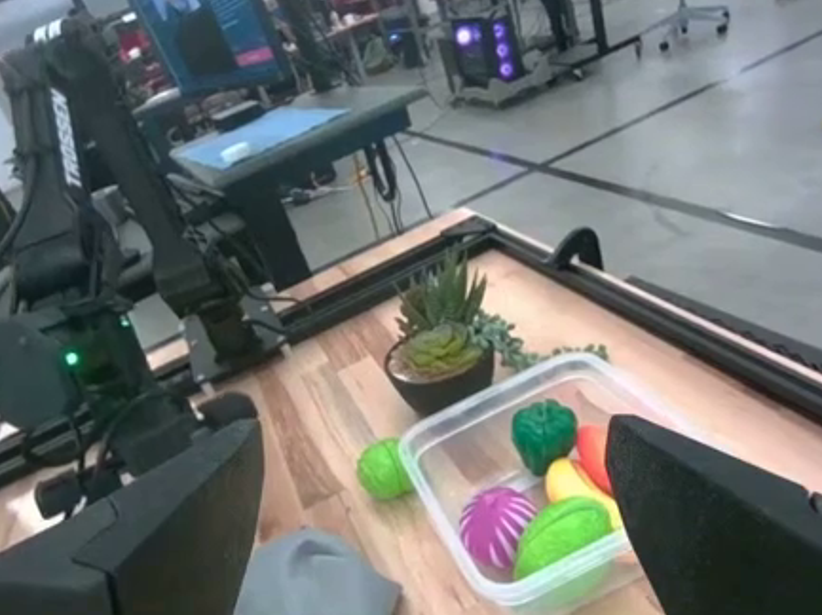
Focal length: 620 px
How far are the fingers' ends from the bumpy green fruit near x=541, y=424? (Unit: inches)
Something like 14.3 inches.

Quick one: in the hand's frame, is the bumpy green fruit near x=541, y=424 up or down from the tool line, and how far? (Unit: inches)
Shift 6.5 inches down.

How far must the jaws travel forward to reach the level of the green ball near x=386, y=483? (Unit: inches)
Something like 12.7 inches.

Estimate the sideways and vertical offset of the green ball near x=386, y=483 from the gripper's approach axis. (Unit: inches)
It's 0.2 inches left and 9.0 inches down in the gripper's frame.

